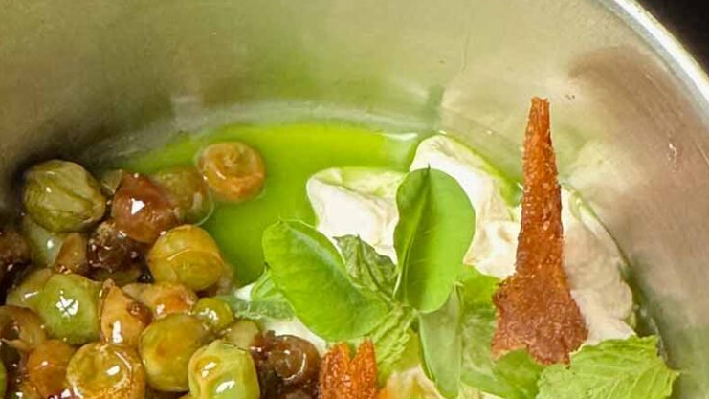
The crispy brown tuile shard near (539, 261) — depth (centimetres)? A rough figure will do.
30

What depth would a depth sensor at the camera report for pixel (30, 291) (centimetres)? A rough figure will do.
32

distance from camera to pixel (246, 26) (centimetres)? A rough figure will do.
32

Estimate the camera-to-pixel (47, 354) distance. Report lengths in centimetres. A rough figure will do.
31

